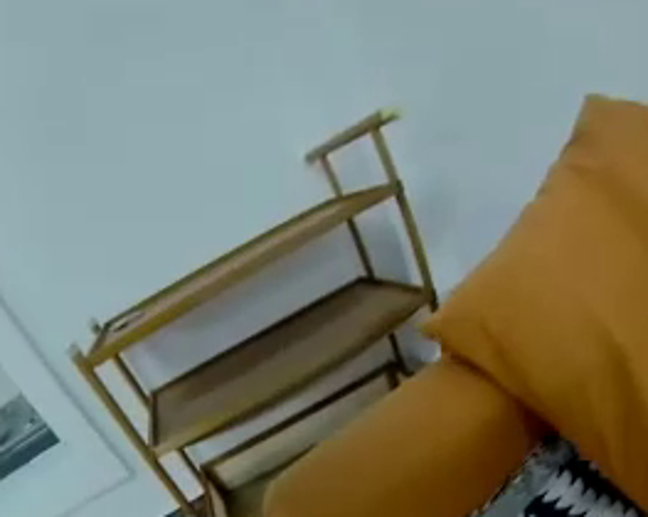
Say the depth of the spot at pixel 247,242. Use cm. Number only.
92.2

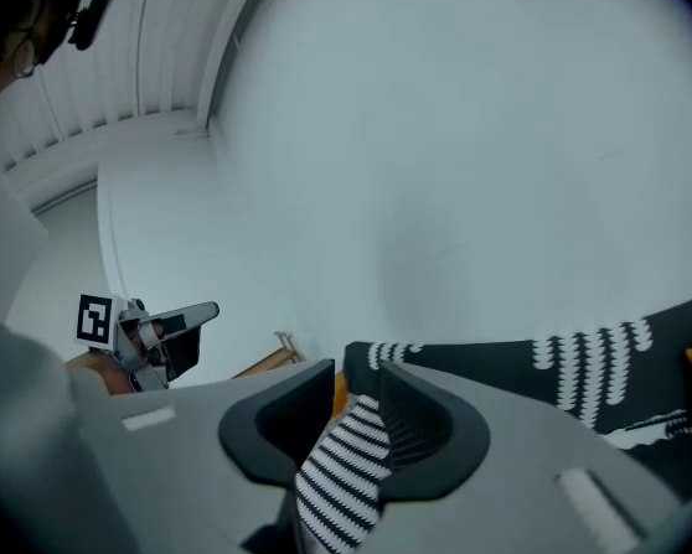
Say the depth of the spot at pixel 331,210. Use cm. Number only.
69.2

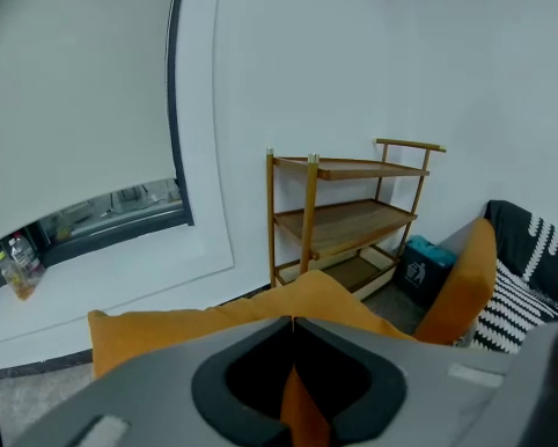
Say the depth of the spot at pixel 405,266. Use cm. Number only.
81.3

